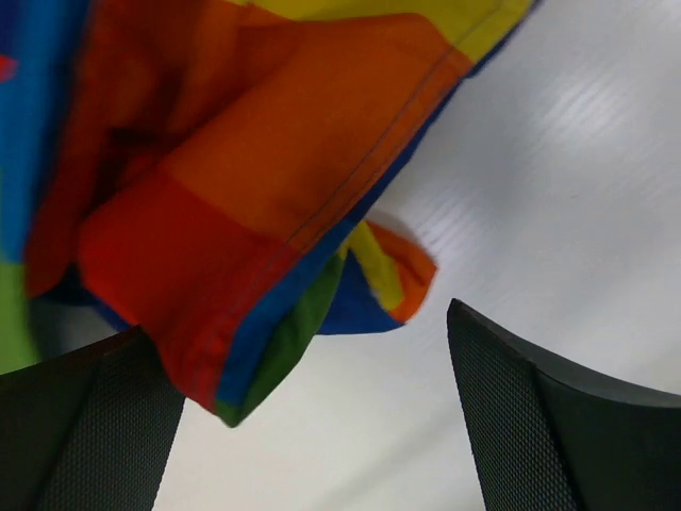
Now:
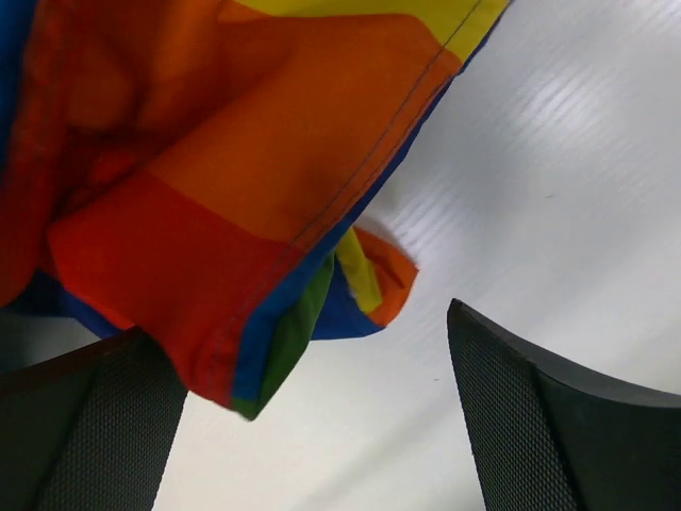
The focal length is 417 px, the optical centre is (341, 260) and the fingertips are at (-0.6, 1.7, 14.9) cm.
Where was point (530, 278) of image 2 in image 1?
[550, 278]
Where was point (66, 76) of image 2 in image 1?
[110, 80]
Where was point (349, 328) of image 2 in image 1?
[369, 324]
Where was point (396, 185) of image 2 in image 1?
[419, 185]
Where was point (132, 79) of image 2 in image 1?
[161, 82]
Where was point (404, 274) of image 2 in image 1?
[425, 272]
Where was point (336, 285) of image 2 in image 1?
[359, 281]
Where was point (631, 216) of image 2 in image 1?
[655, 218]
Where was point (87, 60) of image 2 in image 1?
[129, 66]
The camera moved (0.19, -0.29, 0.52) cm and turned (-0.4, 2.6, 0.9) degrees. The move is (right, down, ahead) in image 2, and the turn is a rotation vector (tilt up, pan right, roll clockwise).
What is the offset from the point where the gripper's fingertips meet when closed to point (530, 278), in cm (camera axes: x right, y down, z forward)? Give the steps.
In image 1: (550, 278)
Lens distortion: small
Without the rotation = (550, 278) rotated by (0.4, -2.6, -0.9) degrees = (527, 272)
Shift in y = 272 − 278 = -6 px, too small to triangulate
Estimated depth ≈ 20.6 cm
Right of the camera = (x − centre x) × depth / focal length = (530 − 341) × 20.6 / 417 = 9.3 cm
Down from the camera = (y − centre y) × depth / focal length = (278 − 260) × 20.6 / 417 = 0.9 cm
Offset = (right, down, depth) − fingertips = (9.3, 0.9, 20.6) − (-0.6, 1.7, 14.9) = (9.9, -0.8, 5.7) cm
Between the fingers? no
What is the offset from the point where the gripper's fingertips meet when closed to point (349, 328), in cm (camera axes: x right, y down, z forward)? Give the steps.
In image 1: (369, 324)
Lens distortion: small
Without the rotation = (369, 324) rotated by (0.4, -2.6, -0.9) degrees = (351, 321)
Shift in y = 321 − 328 = -7 px, too small to triangulate
Estimated depth ≈ 18.8 cm
Right of the camera = (x − centre x) × depth / focal length = (349 − 341) × 18.8 / 417 = 0.4 cm
Down from the camera = (y − centre y) × depth / focal length = (328 − 260) × 18.8 / 417 = 3.1 cm
Offset = (right, down, depth) − fingertips = (0.4, 3.1, 18.8) − (-0.6, 1.7, 14.9) = (1.0, 1.4, 3.9) cm
Between the fingers? no
